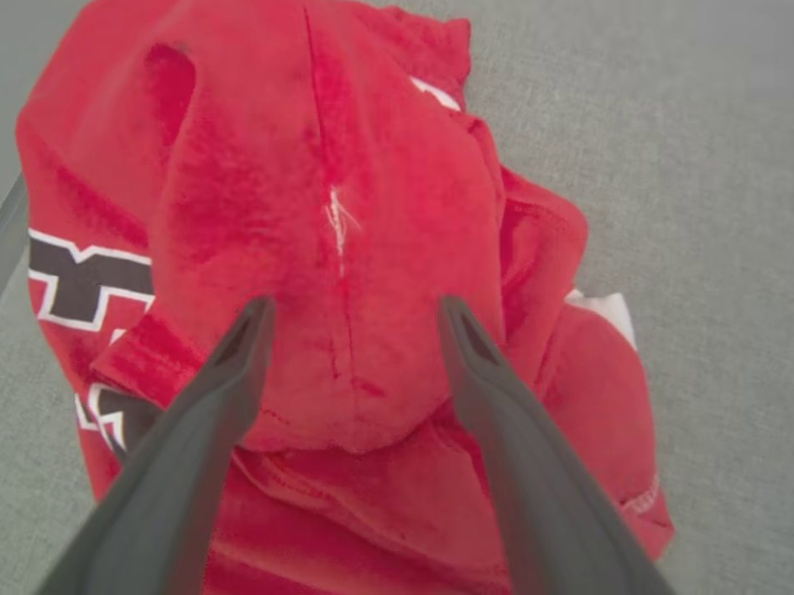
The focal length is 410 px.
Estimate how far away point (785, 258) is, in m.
0.18
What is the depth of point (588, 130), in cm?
20.0
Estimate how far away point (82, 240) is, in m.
0.14
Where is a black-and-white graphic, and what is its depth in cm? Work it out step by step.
Pixel: (88, 274)
Edges: (76, 328), (96, 246)
Span in the image = sqrt((96 - 76)^2 + (328 - 246)^2) = 84 px
Real span: about 3.0 cm
Depth = focal length * real span / span in the image = 410 * 3.0 / 84 = 14.6 cm
